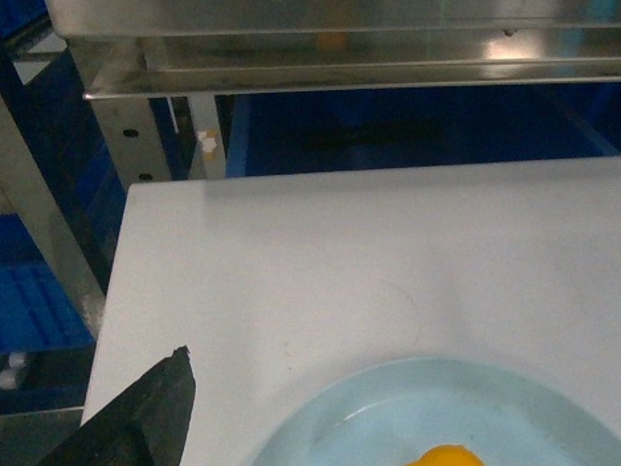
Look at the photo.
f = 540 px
The 3D distance between the pale blue plate at pixel (311, 458) and the spot at pixel (483, 363) comes to 9.7 centimetres.
Relative to the camera, the pale blue plate at pixel (311, 458) sits at a depth of 22.3 centimetres.
The camera sees the spot at pixel (483, 363) at a depth of 25.8 centimetres.
Of the spot at pixel (487, 393) and the spot at pixel (89, 309), the one in front from the camera's view is the spot at pixel (487, 393).
As for the spot at pixel (240, 303) and the spot at pixel (427, 380), the farther away is the spot at pixel (240, 303).
The distance from the spot at pixel (24, 289) to the spot at pixel (208, 348) is 59.3 centimetres.
